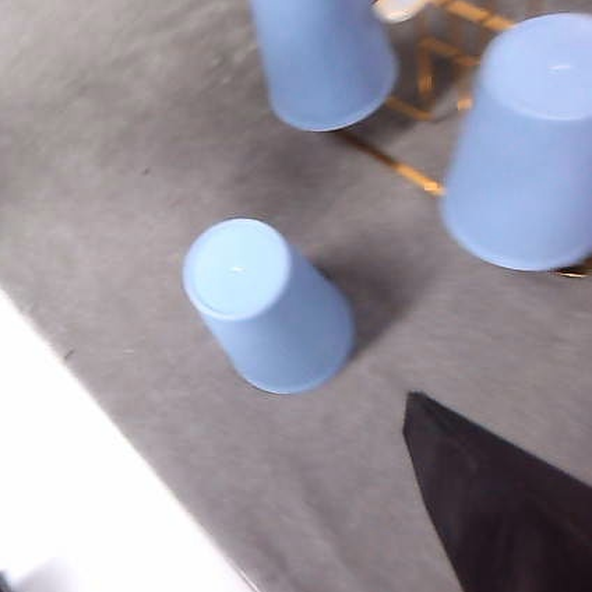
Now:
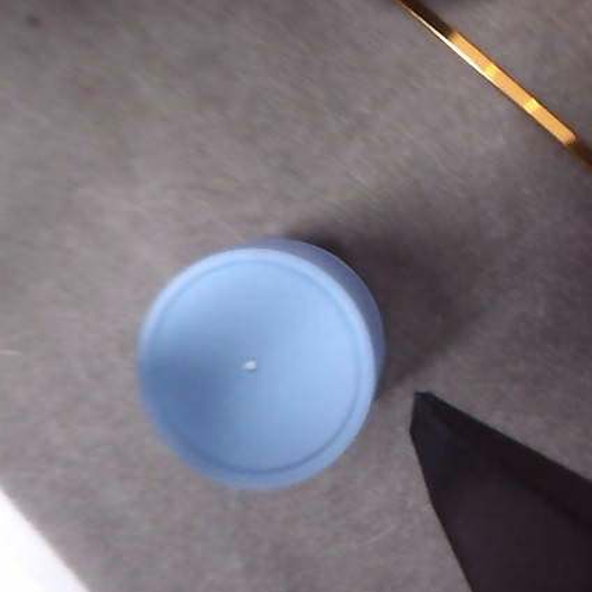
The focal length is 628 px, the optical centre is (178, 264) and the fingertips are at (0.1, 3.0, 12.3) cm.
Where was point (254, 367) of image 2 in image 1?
[240, 270]
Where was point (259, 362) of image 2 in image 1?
[242, 267]
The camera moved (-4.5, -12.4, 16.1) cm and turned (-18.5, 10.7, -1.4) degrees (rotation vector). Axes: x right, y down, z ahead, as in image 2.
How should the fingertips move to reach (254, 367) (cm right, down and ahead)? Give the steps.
Same point in image 1: (240, 270)
Lens distortion: small
Corrected for the turn = (240, 270) rotated by (18.5, -10.7, 1.4) degrees = (124, 60)
Parallax in y = 60 - 367 = -307 px
Pixels from centre = 60 - 264 = -204 px
Depth = (focal length * move down - pixels from centre * move ahead) / parallax = (628 * (-12.4) - (-204) * 16.1) / (-307) = (-7787.2 - (-3284.4)) / (-307) = -4502.8 / (-307) = 14.7 cm
Right of the camera = (x - centre x) * depth / focal length = (254 - 178) * 14.7 / 628 = 1.8 cm
Down from the camera = (y - centre y) * depth / focal length = (367 - 264) * 14.7 / 628 = 2.4 cm
Offset = (right, down, depth) - fingertips = (1.8, 2.4, 14.7) - (0.1, 3.0, 12.3) = (1.7, -0.6, 2.4) cm
If I closed now, would that point be between the fingertips? no
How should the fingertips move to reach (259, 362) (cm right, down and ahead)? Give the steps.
Same point in image 1: (242, 267)
Lens distortion: small
Corrected for the turn = (242, 267) rotated by (18.5, -10.7, 1.4) degrees = (126, 57)
Parallax in y = 57 - 362 = -305 px
Pixels from centre = 57 - 264 = -207 px
Depth = (focal length * move down - pixels from centre * move ahead) / parallax = (628 * (-12.4) - (-207) * 16.1) / (-305) = (-7787.2 - (-3332.7)) / (-305) = -4454.5 / (-305) = 14.6 cm
Right of the camera = (x - centre x) * depth / focal length = (259 - 178) * 14.6 / 628 = 1.9 cm
Down from the camera = (y - centre y) * depth / focal length = (362 - 264) * 14.6 / 628 = 2.3 cm
Offset = (right, down, depth) - fingertips = (1.9, 2.3, 14.6) - (0.1, 3.0, 12.3) = (1.8, -0.7, 2.3) cm
If I closed now, would that point be between the fingertips? no
